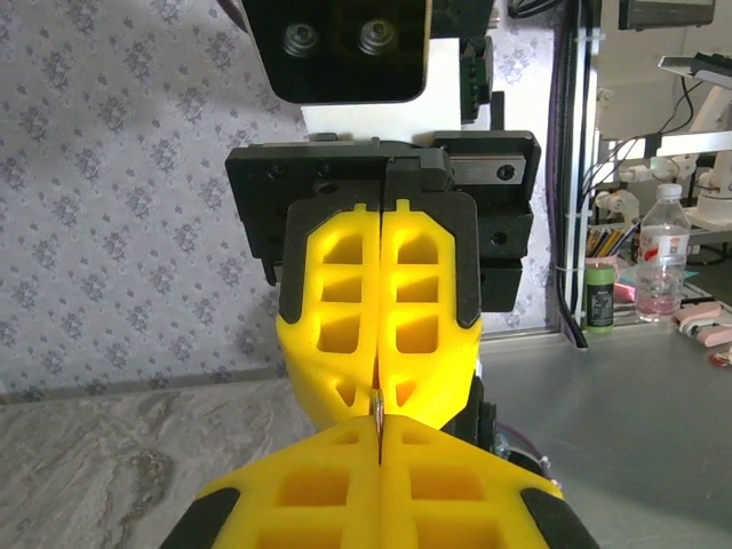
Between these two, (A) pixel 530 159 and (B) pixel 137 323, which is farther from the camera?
(B) pixel 137 323

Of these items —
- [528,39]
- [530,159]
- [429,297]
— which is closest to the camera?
[429,297]

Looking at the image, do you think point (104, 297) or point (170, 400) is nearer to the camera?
point (170, 400)

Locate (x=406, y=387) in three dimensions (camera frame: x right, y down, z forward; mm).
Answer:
(8, 26, 104)

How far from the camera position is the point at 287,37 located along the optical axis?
110 mm

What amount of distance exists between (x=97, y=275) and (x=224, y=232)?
22.8 cm

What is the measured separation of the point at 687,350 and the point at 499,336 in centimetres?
27.8

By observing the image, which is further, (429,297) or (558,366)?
(558,366)

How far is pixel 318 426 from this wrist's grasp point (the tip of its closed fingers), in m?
0.03

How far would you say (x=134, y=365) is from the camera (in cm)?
79.5

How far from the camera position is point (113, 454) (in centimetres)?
59.0

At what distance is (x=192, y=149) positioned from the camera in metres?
0.67

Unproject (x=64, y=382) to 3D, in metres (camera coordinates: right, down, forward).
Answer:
(-0.556, 0.195, 0.804)

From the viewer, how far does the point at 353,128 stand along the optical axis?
0.550ft

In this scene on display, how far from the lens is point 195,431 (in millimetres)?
618

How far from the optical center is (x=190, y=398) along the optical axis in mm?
693

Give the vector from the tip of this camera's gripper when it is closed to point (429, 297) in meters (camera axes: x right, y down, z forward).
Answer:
(0.014, -0.029, 0.025)

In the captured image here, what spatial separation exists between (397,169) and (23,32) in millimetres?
742

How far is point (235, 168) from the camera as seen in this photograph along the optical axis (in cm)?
14.0

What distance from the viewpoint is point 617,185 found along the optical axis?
109.6 cm

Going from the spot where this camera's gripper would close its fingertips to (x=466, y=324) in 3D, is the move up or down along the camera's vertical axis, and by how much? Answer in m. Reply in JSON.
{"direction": "up", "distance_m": 0.023}

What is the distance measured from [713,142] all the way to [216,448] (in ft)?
2.69

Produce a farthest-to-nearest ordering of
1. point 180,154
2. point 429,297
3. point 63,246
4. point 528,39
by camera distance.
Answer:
point 63,246 → point 180,154 → point 528,39 → point 429,297

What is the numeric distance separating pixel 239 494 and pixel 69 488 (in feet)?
2.08

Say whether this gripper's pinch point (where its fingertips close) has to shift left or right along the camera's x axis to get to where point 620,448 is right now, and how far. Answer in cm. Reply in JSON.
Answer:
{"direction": "right", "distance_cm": 28.5}

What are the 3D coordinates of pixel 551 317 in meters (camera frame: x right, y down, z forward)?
(0.308, 0.072, 0.764)

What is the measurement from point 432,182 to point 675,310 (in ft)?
2.61
